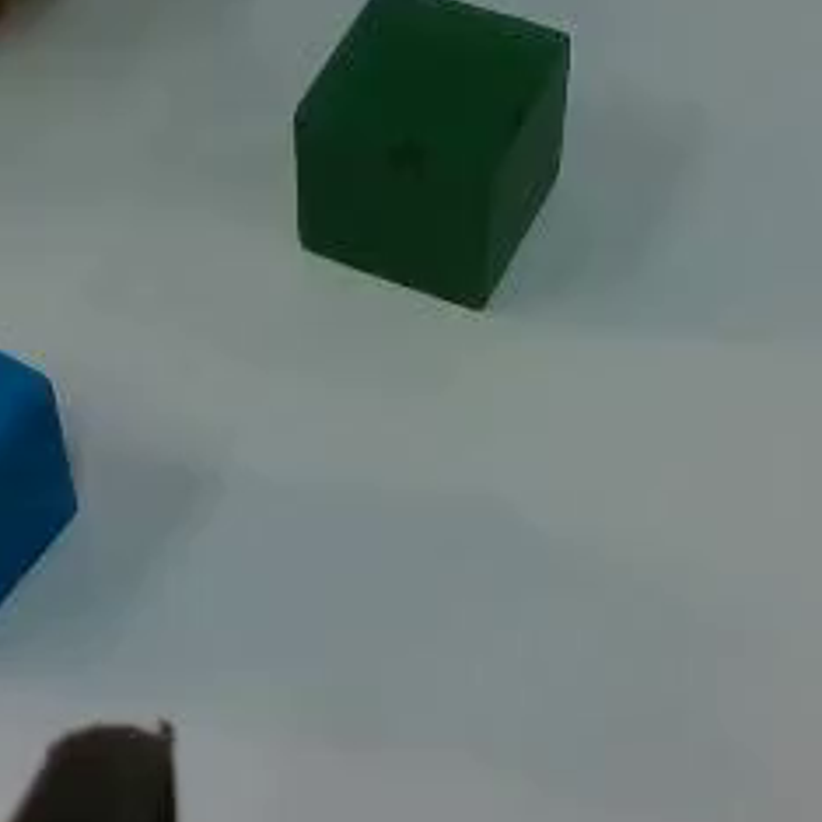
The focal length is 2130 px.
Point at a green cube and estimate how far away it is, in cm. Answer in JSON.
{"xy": [428, 131], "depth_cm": 46.7}
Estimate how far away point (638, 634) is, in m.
0.44
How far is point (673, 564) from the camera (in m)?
0.45
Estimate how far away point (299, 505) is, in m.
0.46
